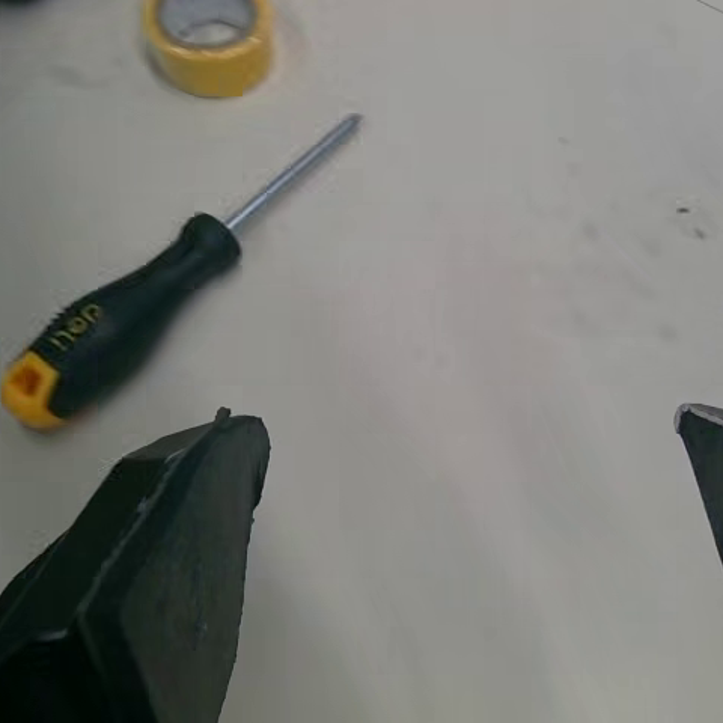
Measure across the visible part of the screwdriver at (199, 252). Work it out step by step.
Physical size ≈ 14.7 cm
Endpoints: (14, 414), (357, 115)
Apparent size = sqrt((357 - 14)^2 + (414 - 115)^2) = 455 px
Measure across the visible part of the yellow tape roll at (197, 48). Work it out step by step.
Physical size ≈ 4.1 cm
Endpoints: (151, 48), (271, 48)
Apparent size = 271 - 151 = 120 px
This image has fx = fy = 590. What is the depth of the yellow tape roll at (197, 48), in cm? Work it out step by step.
Depth = focal length * physical size / apparent size = 590 * 4.1 / 120 = 20.2 cm
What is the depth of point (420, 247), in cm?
20.4
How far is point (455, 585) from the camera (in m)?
0.165
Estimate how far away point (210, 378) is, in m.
0.182
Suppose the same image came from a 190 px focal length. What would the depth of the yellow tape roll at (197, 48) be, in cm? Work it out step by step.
Depth = focal length * physical size / apparent size = 190 * 4.1 / 120 = 6.5 cm
